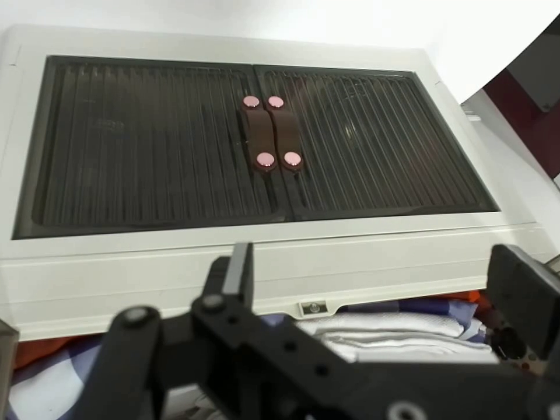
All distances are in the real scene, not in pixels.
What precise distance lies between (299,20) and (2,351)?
0.42 meters

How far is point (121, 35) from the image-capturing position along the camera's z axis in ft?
1.48

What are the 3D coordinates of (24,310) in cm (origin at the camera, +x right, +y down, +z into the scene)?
(-15.3, 6.0, 26.1)

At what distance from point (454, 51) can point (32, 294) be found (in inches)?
21.52

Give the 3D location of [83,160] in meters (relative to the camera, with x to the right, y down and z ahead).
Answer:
(-0.152, -0.039, 0.337)

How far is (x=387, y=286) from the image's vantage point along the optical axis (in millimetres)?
307

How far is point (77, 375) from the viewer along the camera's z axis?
33.6 centimetres

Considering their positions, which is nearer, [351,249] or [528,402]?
[528,402]

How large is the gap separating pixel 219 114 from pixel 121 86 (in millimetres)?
94

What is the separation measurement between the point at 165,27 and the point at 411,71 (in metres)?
0.28

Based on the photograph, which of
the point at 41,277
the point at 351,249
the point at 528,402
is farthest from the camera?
the point at 351,249

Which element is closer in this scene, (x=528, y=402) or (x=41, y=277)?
(x=528, y=402)

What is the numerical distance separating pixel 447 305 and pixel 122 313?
0.30 meters

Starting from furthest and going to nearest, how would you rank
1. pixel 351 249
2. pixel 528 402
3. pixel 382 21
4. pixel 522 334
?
pixel 382 21
pixel 351 249
pixel 522 334
pixel 528 402

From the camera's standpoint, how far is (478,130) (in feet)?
3.31

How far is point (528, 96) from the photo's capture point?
0.99m

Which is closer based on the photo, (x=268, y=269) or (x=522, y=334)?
(x=522, y=334)

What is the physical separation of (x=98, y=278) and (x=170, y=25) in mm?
307

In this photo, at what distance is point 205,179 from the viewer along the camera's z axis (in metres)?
0.34

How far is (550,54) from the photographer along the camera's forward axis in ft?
3.19

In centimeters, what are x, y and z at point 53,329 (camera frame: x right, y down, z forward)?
(-13.6, 7.2, 26.1)

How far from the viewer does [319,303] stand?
0.957 feet

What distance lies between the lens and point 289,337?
0.09m
